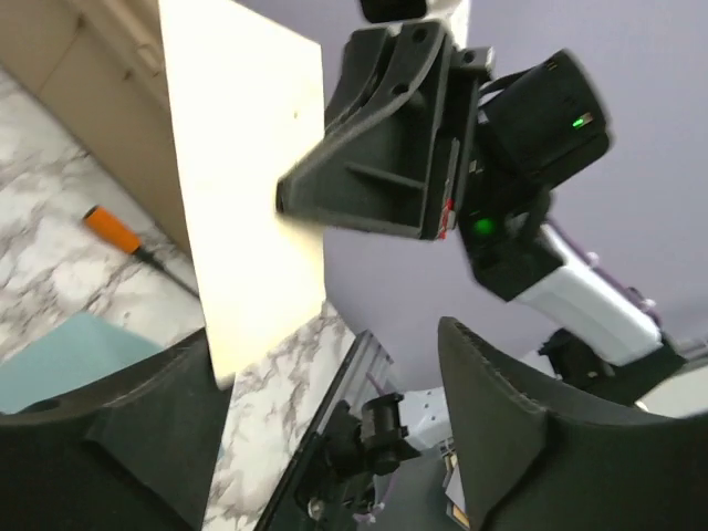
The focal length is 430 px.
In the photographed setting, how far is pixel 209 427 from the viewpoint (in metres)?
0.118

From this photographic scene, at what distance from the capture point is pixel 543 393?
8.1 centimetres

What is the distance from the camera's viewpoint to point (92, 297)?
1.531ft

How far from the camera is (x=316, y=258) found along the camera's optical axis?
0.574 ft

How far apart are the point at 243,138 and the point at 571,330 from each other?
37.5 cm

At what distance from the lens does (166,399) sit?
0.299 feet

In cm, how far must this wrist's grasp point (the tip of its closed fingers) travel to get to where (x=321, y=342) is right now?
62.8

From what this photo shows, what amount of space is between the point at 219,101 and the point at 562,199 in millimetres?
702

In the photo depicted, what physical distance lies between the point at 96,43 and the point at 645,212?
0.793 metres

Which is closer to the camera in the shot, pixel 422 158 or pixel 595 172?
pixel 422 158

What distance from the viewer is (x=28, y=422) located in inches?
2.34

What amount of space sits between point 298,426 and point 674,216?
0.667 metres

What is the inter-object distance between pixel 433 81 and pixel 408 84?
0.066ft

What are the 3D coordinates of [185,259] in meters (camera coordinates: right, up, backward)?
(-0.240, 0.016, -0.602)

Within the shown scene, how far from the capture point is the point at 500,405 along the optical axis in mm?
86

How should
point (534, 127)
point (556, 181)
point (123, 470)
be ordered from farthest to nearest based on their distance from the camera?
point (556, 181), point (534, 127), point (123, 470)

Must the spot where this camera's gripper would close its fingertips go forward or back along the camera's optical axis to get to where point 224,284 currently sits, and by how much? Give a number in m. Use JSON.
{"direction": "back", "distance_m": 0.021}

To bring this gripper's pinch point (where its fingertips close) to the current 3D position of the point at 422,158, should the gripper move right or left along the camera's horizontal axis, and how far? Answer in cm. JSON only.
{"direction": "right", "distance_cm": 3.7}

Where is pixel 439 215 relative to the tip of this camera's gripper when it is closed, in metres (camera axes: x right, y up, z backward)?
(0.046, 0.045, -0.058)

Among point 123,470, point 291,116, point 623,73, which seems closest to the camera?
point 123,470

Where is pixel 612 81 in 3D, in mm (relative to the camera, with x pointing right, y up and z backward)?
(375, 279, -632)

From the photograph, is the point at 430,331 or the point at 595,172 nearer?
the point at 595,172

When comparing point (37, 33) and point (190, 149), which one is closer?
point (190, 149)

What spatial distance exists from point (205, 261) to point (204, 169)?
25 mm

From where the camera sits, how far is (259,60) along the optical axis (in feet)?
0.444

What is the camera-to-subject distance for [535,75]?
252mm

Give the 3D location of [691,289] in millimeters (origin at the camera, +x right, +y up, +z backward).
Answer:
(558, -31, -715)
